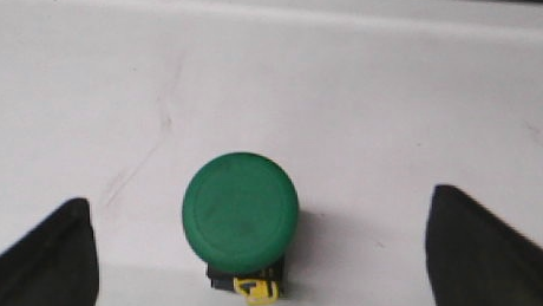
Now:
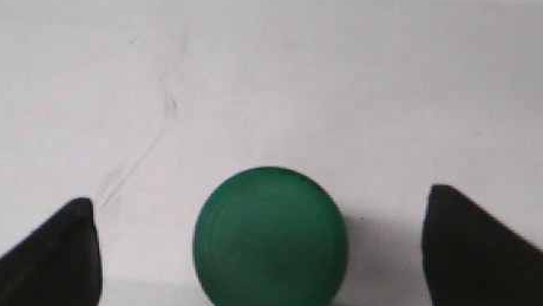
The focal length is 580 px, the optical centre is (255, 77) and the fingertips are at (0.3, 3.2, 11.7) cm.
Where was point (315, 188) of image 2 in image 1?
[276, 168]
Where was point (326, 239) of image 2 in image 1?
[283, 204]
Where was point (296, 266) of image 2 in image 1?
[259, 224]
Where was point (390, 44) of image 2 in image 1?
[348, 71]
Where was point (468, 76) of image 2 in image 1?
[411, 97]
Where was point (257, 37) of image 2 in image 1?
[240, 65]
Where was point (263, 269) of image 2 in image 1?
[234, 225]
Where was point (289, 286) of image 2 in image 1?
[253, 238]
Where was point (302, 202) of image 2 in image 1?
[266, 178]
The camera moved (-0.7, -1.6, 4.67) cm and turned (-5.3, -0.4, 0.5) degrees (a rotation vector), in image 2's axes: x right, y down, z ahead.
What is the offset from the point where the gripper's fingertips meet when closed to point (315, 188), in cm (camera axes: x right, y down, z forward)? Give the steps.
Match in image 1: (276, 168)
Lens distortion: small
Without the rotation = (276, 168) rotated by (5.3, 0.4, -0.5) degrees = (280, 113)
Disparity in y = 113 - 188 = -75 px
Pixels from centre = 113 - 77 = 36 px
Depth = (focal length * move down - pixels from centre * move ahead) / disparity = (580 * (-1.6) - 36 * 4.67) / (-75) = (-928 - 168.12) / (-75) = -1096.12 / (-75) = 14.6 cm
Right of the camera = (x - centre x) * depth / focal length = (315 - 255) * 14.6 / 580 = 1.5 cm
Down from the camera = (y - centre y) * depth / focal length = (188 - 77) * 14.6 / 580 = 2.8 cm
Offset = (right, down, depth) - fingertips = (1.5, 2.8, 14.6) - (0.3, 3.2, 11.7) = (1.2, -0.4, 2.9) cm
Between the fingers? no
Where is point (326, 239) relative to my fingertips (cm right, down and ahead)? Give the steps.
Match in image 1: (283, 204)
Lens distortion: small
Without the rotation = (283, 204) rotated by (5.3, 0.4, -0.5) degrees = (287, 149)
Disparity in y = 149 - 239 = -90 px
Pixels from centre = 149 - 77 = 72 px
Depth = (focal length * move down - pixels from centre * move ahead) / disparity = (580 * (-1.6) - 72 * 4.67) / (-90) = (-928 - 336.24) / (-90) = -1264.24 / (-90) = 14.0 cm
Right of the camera = (x - centre x) * depth / focal length = (326 - 255) * 14.0 / 580 = 1.7 cm
Down from the camera = (y - centre y) * depth / focal length = (239 - 77) * 14.0 / 580 = 3.9 cm
Offset = (right, down, depth) - fingertips = (1.7, 3.9, 14.0) - (0.3, 3.2, 11.7) = (1.4, 0.7, 2.3) cm
Between the fingers? no
